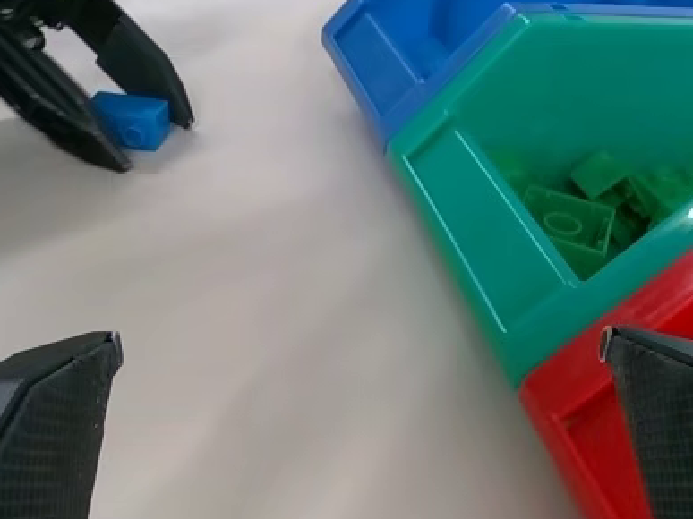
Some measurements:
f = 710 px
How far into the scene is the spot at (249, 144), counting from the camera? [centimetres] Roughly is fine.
32 centimetres.
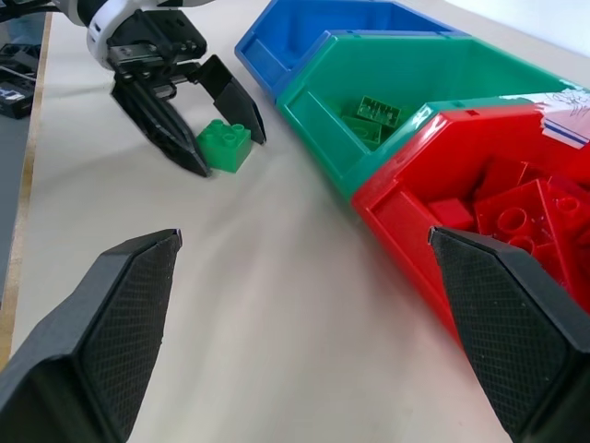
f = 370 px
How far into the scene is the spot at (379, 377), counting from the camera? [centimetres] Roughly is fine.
15 centimetres.
